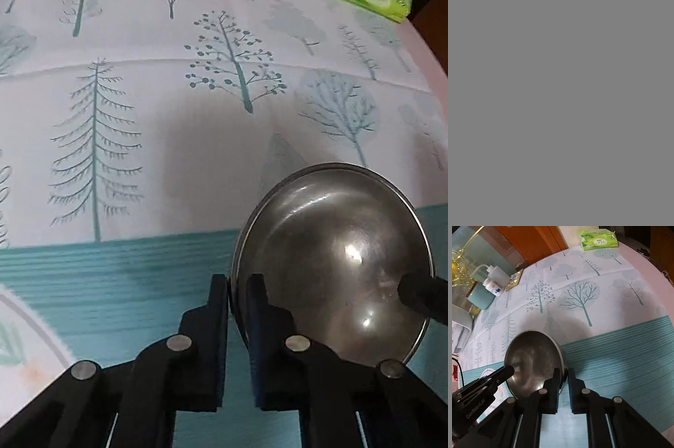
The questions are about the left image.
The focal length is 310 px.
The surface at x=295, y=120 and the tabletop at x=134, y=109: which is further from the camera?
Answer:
the surface at x=295, y=120
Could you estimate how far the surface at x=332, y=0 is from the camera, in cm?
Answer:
31.5 cm
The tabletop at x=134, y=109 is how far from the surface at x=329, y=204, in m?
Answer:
0.146 m
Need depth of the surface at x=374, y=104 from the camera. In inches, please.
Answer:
10.4 in
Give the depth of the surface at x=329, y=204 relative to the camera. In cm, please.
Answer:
15.9 cm
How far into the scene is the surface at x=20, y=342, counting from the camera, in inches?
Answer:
5.6 in
